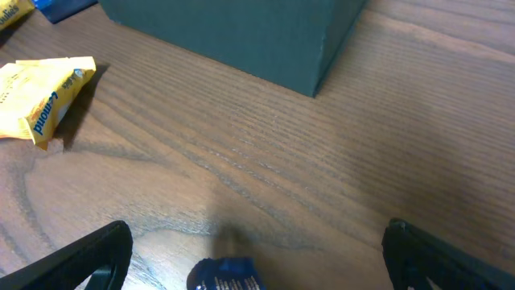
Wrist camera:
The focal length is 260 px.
[request] Is the gripper's fingertip position short of the box at x=278, y=39 after moving 1 inch forward? True or false?
[reply] True.
[request] In this image, should the gripper shift left or right to widen the gap between itself and the small blue packet at x=226, y=273?
[reply] Right.
[request] The direction from the yellow packet at x=42, y=84 to the small blue packet at x=226, y=273 in the image: down or up?
[reply] Down.
[request] Should the gripper be moved down or up in the picture so that it moves away from the box at x=278, y=39?
[reply] Down.
[request] If you use the small blue packet at x=226, y=273 as a reference, is the yellow packet at x=42, y=84 on the left or the right in the photo?
[reply] Left.
[request] Horizontal direction for moving the box at x=278, y=39 to the yellow packet at x=42, y=84? (left/right)
[reply] Left.
[request] With respect to the camera, is the yellow packet at x=42, y=84 moved farther or closer when it's brought to the small blue packet at x=226, y=273?
[reply] Closer.
